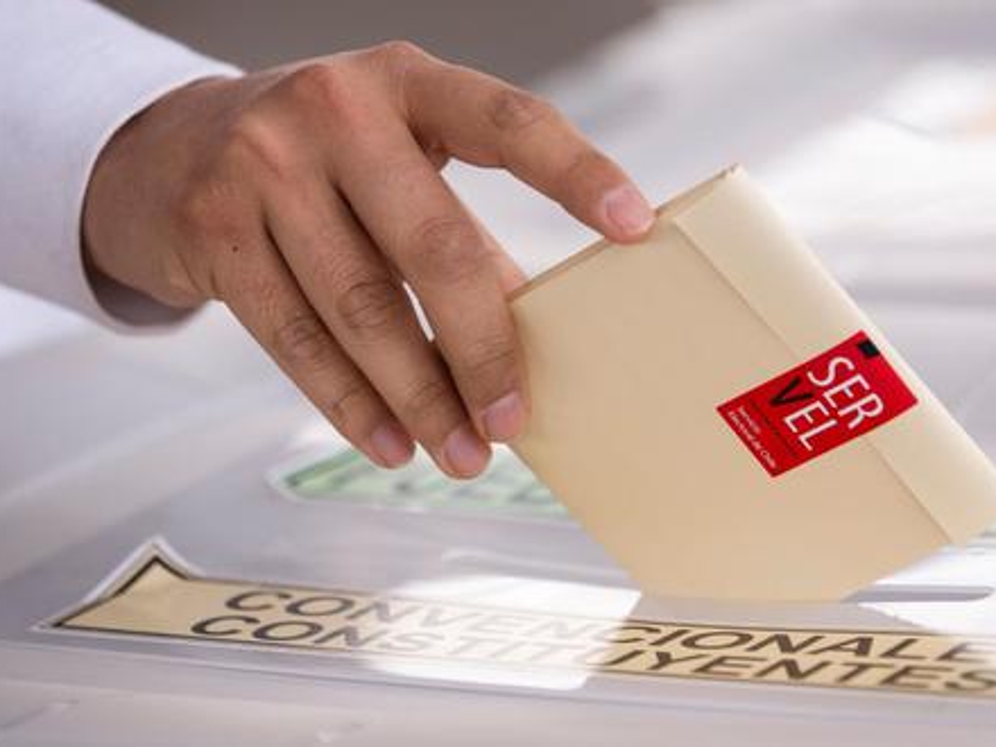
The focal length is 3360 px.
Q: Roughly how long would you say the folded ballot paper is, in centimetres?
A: 13.0
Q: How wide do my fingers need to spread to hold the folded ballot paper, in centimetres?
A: 9.3
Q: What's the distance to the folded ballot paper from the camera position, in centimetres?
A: 86.9
